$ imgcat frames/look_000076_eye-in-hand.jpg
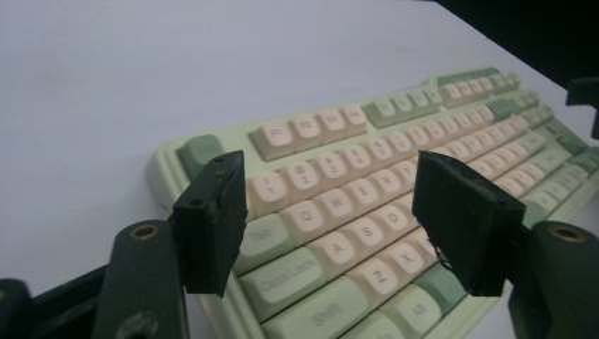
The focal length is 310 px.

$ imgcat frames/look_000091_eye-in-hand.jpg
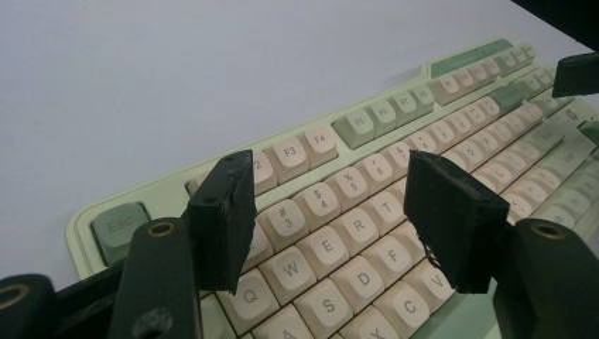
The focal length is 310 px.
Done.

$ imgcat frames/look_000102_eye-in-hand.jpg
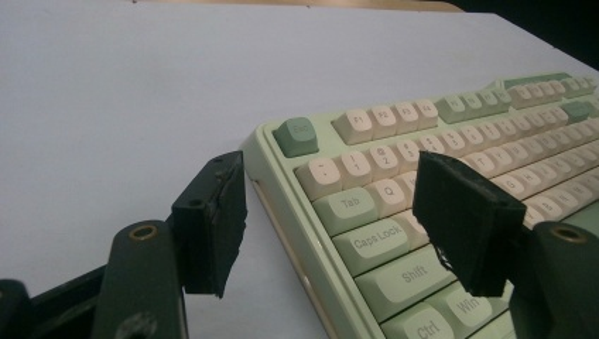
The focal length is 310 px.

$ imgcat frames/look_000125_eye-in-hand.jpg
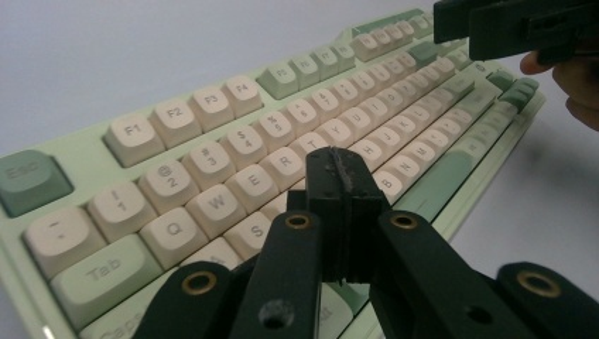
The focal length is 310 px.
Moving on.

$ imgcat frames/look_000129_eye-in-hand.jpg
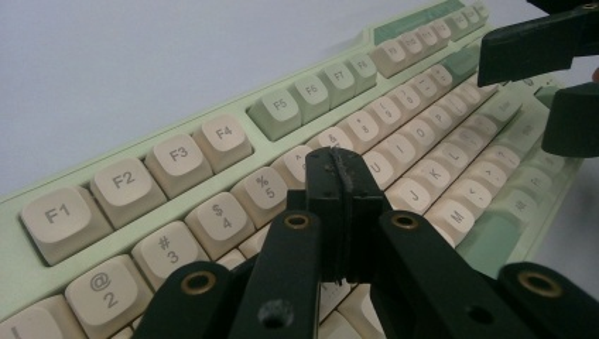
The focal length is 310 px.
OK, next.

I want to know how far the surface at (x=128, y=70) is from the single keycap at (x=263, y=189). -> 12.0 centimetres.
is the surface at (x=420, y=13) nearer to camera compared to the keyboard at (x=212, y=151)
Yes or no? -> No.
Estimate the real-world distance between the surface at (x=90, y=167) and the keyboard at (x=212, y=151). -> 3.9 centimetres.
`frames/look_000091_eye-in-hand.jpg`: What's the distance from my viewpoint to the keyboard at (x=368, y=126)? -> 16.8 centimetres.
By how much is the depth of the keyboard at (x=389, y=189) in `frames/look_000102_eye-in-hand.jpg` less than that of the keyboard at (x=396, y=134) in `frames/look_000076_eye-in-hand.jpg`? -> 4.0 centimetres.
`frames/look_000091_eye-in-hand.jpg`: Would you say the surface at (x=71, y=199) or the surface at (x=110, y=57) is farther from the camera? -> The surface at (x=110, y=57).
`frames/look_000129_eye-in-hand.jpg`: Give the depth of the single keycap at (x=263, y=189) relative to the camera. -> 11.1 centimetres.
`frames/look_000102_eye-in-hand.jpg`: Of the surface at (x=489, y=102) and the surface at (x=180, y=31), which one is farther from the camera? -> The surface at (x=180, y=31).
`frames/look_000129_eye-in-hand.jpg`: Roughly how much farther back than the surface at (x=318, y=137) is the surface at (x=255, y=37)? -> 8.5 centimetres.
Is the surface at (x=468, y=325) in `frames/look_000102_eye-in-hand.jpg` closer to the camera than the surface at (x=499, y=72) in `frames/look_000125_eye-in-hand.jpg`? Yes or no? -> Yes.
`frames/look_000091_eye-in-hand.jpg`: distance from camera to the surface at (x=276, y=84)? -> 23.1 centimetres.
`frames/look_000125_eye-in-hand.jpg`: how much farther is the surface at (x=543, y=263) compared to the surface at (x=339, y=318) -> 7.6 centimetres.
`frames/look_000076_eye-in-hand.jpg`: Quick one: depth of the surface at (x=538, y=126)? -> 28.1 centimetres.
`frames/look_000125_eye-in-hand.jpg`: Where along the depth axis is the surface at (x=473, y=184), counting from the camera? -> 17.2 centimetres.
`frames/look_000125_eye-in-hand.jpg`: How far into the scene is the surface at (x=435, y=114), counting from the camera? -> 20.0 centimetres.
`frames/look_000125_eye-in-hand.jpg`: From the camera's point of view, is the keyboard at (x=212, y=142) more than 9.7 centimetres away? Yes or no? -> Yes.
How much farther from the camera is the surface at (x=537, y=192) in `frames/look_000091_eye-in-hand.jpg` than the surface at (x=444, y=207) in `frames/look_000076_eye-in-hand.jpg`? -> 9.0 centimetres.
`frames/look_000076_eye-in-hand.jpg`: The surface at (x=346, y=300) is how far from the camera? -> 11.9 centimetres.
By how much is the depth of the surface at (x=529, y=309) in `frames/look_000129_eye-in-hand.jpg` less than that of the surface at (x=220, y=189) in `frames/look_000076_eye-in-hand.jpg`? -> 2.7 centimetres.
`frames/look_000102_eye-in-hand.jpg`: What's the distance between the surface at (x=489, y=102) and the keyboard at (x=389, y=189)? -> 13.5 centimetres.
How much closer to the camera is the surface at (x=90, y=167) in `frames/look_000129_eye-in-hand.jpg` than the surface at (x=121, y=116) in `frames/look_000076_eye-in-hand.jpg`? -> 8.6 centimetres.
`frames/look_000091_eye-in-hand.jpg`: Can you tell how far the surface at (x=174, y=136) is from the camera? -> 18.6 centimetres.
